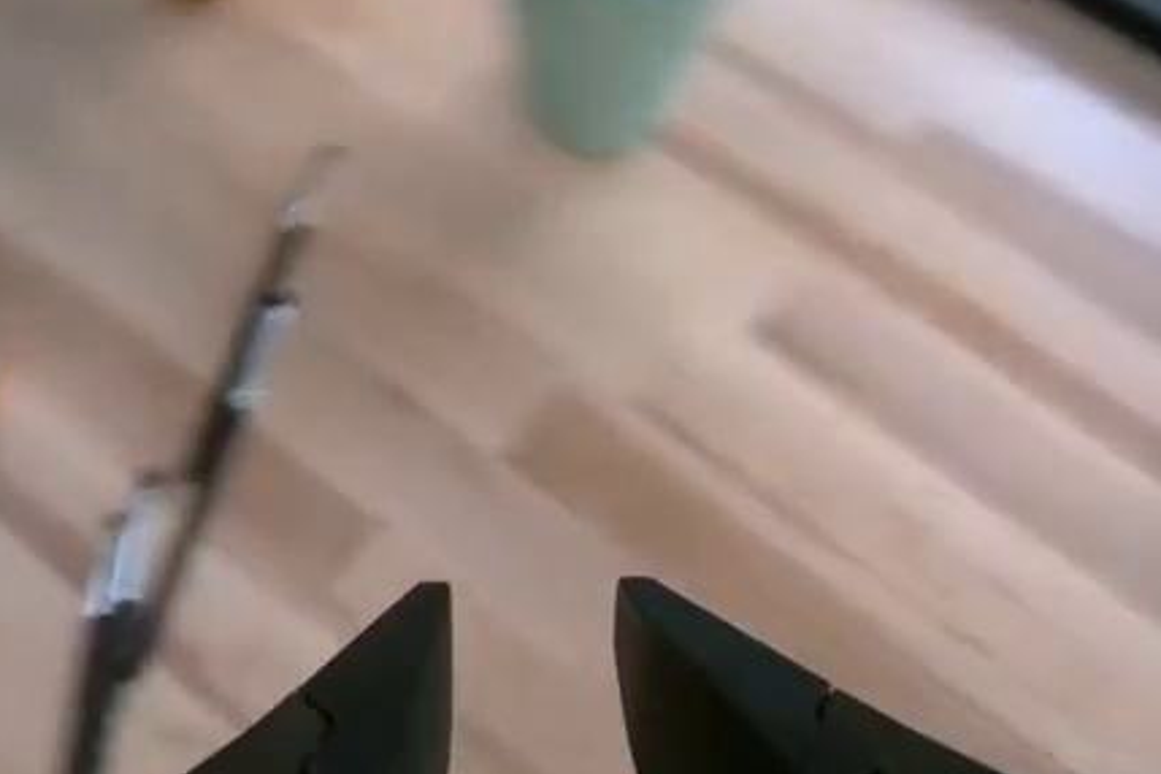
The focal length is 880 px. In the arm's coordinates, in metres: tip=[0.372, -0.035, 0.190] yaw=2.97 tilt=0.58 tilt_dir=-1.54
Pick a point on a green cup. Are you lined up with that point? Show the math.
Green cup: at (612, 28)
Going straight down, the gripper lands at: (565, 632)
Error right in the picture ≈ 0.017 m
Error up in the picture ≈ 0.168 m
Picture right, in the arm's axes = (cos(yaw), sin(yaw)) = (cos(2.97), sin(2.97)) = (-0.985, 0.171)
Picture up, in the arm's axes = (-sin(yaw), cos(yaw)) = (-0.171, -0.985)
Move = error right · picture right + error up · picture up = 0.017 · (-0.985, 0.171) + 0.168 · (-0.171, -0.985) = (-0.045, -0.163) m
Goal = tip + move = (0.372, -0.035) + (-0.045, -0.163) = (0.327, -0.198) m
Distance to move = √((-0.045)² + (-0.163)²) = 0.169 m
Lined up (within 0.02 m)? 0.169 ≥ 0.02, so no
